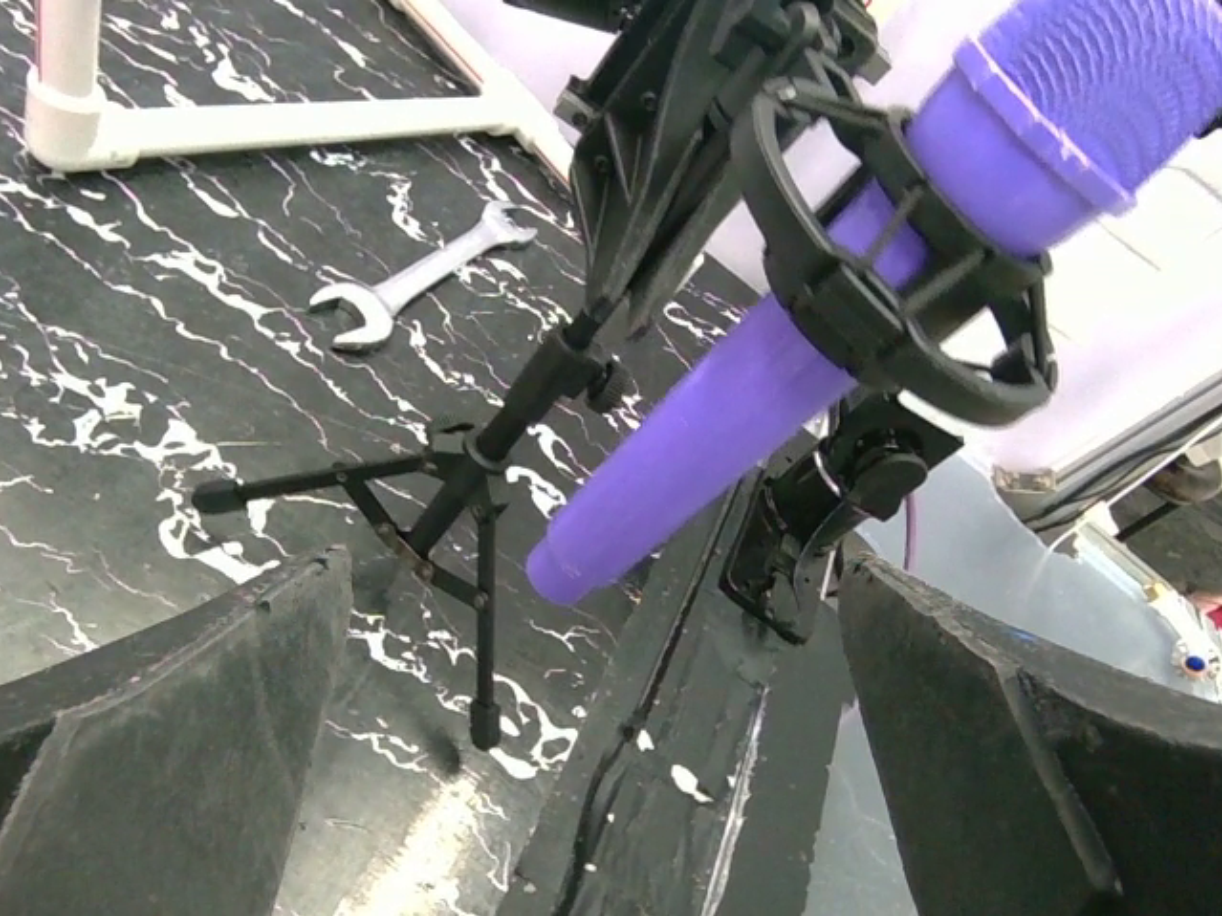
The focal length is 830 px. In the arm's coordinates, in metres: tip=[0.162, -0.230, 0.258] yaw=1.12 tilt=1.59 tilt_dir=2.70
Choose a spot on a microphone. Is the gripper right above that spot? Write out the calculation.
Microphone: pixel (1089, 81)
Where the gripper would land: (263, 884)
Error right in the picture: about 0.052 m
Error up in the picture: about 0.071 m
Picture right, in the arm's axes = (cos(yaw), sin(yaw)) = (cos(1.12), sin(1.12)) = (0.436, 0.900)
Picture up, in the arm's axes = (-sin(yaw), cos(yaw)) = (-0.900, 0.436)
Move = error right * picture right + error up * picture up = 0.052 * (0.436, 0.900) + 0.071 * (-0.900, 0.436) = (-0.041, 0.078) m
Goal = tip + move = (0.162, -0.230) + (-0.041, 0.078) = (0.121, -0.152) m
Length of the move = sqrt((-0.041)^2 + 0.078^2) = 0.088 m
Lined up (within 0.02 m)? 0.088 >= 0.02, so no
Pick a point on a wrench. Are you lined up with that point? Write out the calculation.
Wrench: pixel (373, 305)
Where the gripper would land: (263, 884)
Error right in the picture: about -0.022 m, ignoring height (the point only appears right of the landing spot because of the viewpoint)
Error up in the picture: about 0.316 m
Picture right, in the arm's axes = (cos(yaw), sin(yaw)) = (cos(1.12), sin(1.12)) = (0.436, 0.900)
Picture up, in the arm's axes = (-sin(yaw), cos(yaw)) = (-0.900, 0.436)
Move = error right * picture right + error up * picture up = -0.022 * (0.436, 0.900) + 0.316 * (-0.900, 0.436) = (-0.294, 0.118) m
Goal = tip + move = (0.162, -0.230) + (-0.294, 0.118) = (-0.132, -0.112) m
Length of the move = sqrt((-0.294)^2 + 0.118^2) = 0.317 m
Lined up (within 0.02 m)? 0.317 >= 0.02, so no
